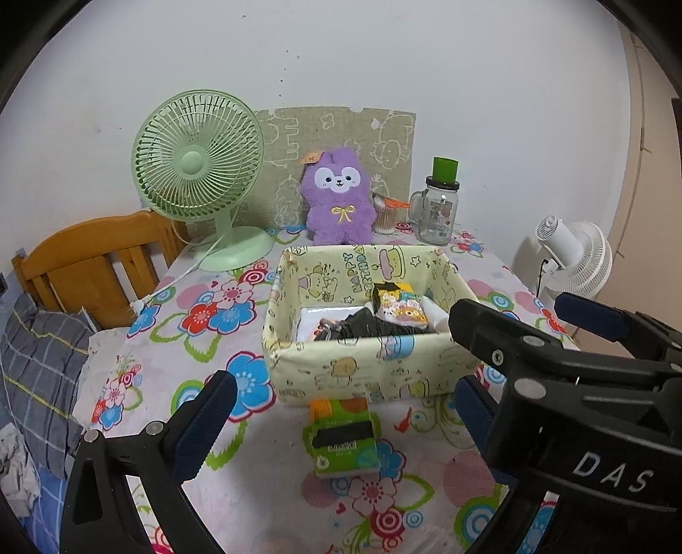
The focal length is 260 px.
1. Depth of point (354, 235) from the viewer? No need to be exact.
50 centimetres
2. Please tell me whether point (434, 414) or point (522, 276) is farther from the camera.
Point (522, 276)
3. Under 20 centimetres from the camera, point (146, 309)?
No
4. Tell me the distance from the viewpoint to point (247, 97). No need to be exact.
40 centimetres
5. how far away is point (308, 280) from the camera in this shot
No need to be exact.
32 centimetres
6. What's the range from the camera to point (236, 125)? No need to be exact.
29 centimetres
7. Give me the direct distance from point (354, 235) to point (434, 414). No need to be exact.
36 centimetres
